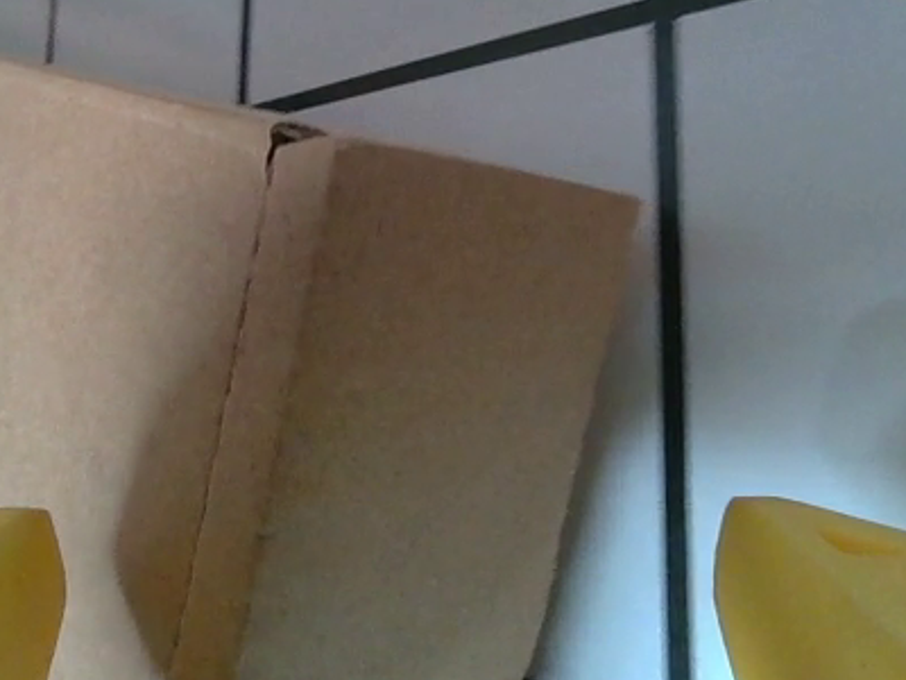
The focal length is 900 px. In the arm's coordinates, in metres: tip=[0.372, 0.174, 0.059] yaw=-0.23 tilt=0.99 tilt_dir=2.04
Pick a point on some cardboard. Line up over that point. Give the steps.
Cardboard: pixel (284, 359)
Going straight down, the gripper lands at: (386, 550)
Gap right in the picture ≈ 0.005 m, after correcting for the viewing angle (in raw pixels, the point is left of the landing spot)
Gap up in the picture ≈ 0.019 m
Picture right, in the arm's axes = (cos(yaw), sin(yaw)) = (cos(-0.23), sin(-0.23)) = (0.974, -0.228)
Picture up, in the arm's axes = (-sin(yaw), cos(yaw)) = (0.228, 0.974)
Move = gap right · picture right + gap up · picture up = 0.005 · (0.974, -0.228) + 0.019 · (0.228, 0.974) = (0.009, 0.017) m
Target = tip + move = (0.372, 0.174) + (0.009, 0.017) = (0.381, 0.191) m
Distance to move = √(0.009² + 0.017²) = 0.019 m
Lined up already (within 0.02 m)? 0.019 < 0.02, so yes
